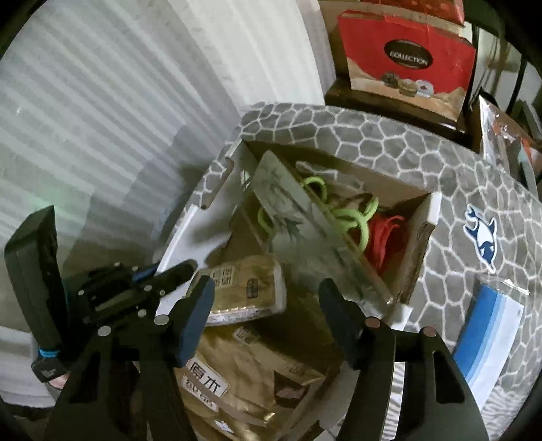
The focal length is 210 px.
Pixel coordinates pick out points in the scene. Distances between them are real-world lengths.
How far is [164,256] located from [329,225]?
0.137 metres

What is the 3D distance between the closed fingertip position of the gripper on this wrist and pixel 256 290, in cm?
1.7

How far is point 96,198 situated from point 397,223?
0.484m

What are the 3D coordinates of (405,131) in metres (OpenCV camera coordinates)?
(0.161, -0.108, 0.186)

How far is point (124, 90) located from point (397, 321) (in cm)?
44.9

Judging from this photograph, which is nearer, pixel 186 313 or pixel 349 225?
pixel 186 313

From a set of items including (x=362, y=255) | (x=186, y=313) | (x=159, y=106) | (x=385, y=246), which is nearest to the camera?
(x=186, y=313)

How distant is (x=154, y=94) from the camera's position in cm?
28.0

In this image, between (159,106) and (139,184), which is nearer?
(159,106)

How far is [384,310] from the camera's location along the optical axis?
100 millimetres

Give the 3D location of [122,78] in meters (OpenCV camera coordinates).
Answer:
(-0.241, -0.243, 0.218)

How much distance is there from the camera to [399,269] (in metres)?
0.117

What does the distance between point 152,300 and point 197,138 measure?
14.65 inches

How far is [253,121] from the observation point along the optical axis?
10.88 inches

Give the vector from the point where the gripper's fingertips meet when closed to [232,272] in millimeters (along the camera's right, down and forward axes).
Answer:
(-28, 1, 30)

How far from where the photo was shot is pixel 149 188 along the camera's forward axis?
41.6 centimetres

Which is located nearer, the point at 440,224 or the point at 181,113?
the point at 440,224

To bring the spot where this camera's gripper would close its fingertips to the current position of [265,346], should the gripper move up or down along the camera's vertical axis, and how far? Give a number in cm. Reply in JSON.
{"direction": "down", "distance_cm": 5.1}

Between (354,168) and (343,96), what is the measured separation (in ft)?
1.586

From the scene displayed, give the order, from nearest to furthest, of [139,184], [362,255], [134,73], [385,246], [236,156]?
[362,255], [385,246], [236,156], [134,73], [139,184]

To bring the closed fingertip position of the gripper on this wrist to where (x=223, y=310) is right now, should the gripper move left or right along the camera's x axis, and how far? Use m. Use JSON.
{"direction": "left", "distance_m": 0.032}

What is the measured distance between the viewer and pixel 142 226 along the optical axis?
442mm

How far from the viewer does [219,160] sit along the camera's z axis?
0.898ft

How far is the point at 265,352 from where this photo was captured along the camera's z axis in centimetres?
12.6

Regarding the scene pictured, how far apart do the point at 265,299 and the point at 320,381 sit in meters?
0.072

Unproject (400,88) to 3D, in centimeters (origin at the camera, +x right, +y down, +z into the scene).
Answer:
(34.2, -34.7, 36.7)

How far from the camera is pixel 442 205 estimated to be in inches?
5.90
